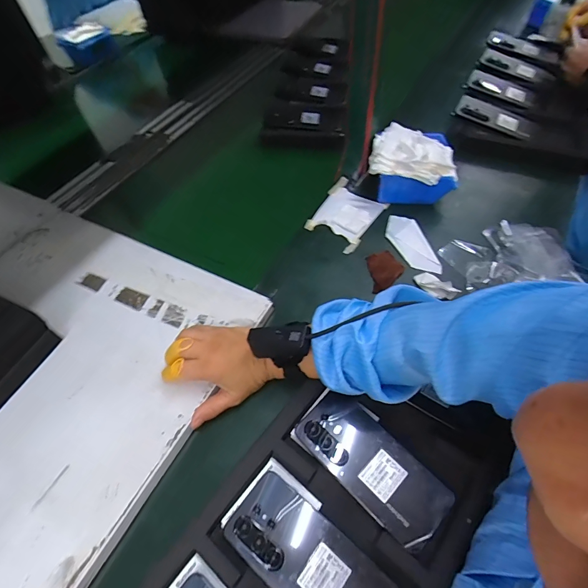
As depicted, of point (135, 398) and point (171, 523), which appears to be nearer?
point (171, 523)

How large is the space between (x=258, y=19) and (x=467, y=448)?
147.2 centimetres

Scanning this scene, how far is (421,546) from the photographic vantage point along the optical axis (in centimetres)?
35.0

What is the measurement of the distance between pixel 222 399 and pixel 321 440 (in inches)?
4.97

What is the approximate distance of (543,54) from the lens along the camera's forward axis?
911 millimetres

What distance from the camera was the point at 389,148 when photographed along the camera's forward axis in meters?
0.62

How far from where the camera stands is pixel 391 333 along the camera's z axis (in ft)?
1.15

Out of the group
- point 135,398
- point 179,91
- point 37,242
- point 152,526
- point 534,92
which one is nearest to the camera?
point 152,526

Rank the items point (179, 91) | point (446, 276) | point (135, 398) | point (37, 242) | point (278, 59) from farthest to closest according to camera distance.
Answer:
point (179, 91)
point (278, 59)
point (37, 242)
point (446, 276)
point (135, 398)

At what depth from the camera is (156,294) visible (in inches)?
21.60

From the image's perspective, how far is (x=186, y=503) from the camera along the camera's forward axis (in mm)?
384

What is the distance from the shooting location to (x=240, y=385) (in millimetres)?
438

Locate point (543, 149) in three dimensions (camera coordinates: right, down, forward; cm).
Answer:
(48.2, -27.9, 70.2)

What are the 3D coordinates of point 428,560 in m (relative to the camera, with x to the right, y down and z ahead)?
(0.126, 0.250, 0.342)

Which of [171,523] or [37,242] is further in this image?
[37,242]

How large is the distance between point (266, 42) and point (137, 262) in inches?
34.04

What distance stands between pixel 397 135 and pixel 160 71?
43.96 inches

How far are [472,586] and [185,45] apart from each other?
57.64 inches

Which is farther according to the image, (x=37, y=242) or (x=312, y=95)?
(x=312, y=95)

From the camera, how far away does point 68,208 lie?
2.365 ft

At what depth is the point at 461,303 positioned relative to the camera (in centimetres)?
31.5

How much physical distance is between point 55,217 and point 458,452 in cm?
75.5

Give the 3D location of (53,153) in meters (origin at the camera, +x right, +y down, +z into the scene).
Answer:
(-0.848, -0.498, 1.286)
